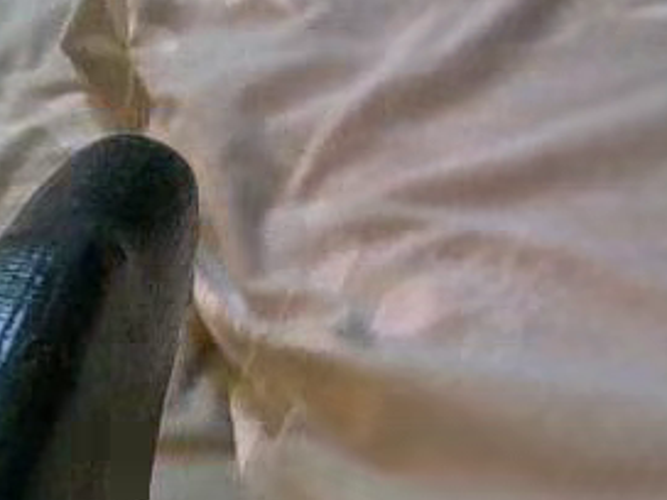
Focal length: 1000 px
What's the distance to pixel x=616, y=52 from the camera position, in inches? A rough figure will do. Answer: around 16 inches
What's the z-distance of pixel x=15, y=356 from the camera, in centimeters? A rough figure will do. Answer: around 7 centimeters
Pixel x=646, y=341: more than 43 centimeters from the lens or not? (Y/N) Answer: N
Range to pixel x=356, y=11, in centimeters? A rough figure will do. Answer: around 44 centimeters
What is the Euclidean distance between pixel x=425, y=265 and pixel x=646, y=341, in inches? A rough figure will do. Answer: around 3 inches
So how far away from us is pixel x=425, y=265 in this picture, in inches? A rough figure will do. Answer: around 14 inches
